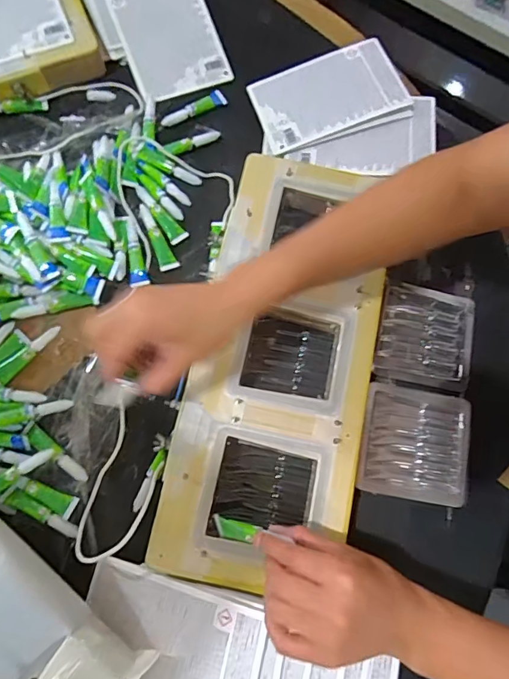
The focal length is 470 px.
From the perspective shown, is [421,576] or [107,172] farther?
[107,172]

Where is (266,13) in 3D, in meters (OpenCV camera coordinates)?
(0.016, -0.437, 0.633)

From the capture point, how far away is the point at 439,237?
1.265 feet

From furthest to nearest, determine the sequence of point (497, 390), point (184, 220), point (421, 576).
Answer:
point (184, 220), point (497, 390), point (421, 576)

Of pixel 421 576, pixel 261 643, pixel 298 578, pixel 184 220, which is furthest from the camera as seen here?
pixel 184 220

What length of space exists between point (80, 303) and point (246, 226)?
0.190 meters

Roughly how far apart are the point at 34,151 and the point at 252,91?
26.9 cm

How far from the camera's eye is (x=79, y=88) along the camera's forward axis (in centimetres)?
57.4

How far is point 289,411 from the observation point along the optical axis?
0.435m

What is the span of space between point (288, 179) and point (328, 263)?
16.7 centimetres

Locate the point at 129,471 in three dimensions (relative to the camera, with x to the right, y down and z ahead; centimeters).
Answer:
(-12.1, 12.8, 45.0)

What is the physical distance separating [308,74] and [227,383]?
0.392 metres

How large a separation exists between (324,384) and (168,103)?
0.399m

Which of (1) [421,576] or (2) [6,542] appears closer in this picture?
(2) [6,542]

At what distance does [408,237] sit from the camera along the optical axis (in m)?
0.378

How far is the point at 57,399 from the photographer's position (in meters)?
0.460

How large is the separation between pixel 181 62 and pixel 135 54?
2.28 inches

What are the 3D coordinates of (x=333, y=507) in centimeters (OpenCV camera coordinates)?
(7.0, 14.9, 41.0)

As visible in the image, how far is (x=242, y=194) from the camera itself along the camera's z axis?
0.498 meters

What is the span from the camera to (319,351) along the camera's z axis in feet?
1.520

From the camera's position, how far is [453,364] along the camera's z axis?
48.3cm

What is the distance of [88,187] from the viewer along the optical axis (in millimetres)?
500

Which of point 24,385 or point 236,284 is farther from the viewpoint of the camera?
point 24,385
